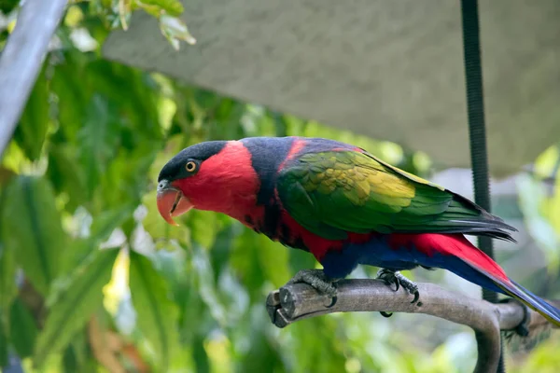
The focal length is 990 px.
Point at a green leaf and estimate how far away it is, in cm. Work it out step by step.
Position in the image: (75, 306)
Endpoints: (35, 364), (113, 249)
Span in the image = sqrt((113 - 35)^2 + (364 - 249)^2) = 139 px
Real span: about 12.5 cm
Depth = focal length * real span / span in the image = 990 * 12.5 / 139 = 89.0 cm
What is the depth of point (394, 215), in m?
0.73
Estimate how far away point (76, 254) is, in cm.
90.1
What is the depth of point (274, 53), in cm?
93.7
